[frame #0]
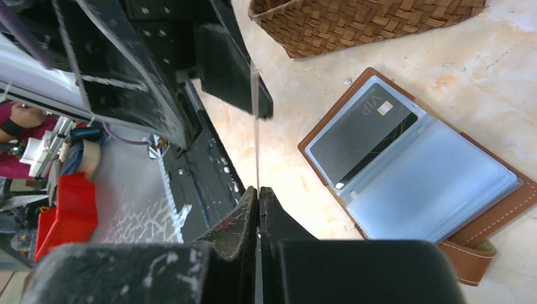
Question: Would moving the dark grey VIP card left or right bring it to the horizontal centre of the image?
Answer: Left.

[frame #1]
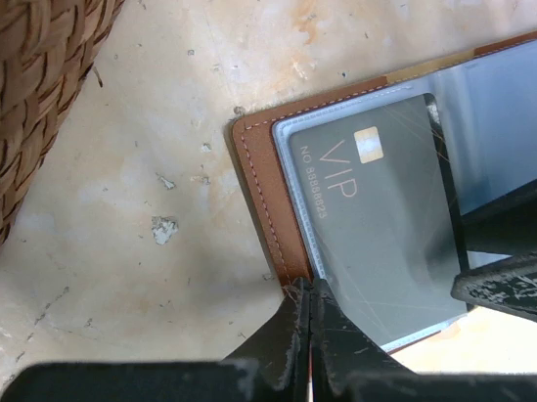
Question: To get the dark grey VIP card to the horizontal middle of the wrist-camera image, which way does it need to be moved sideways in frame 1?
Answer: Left.

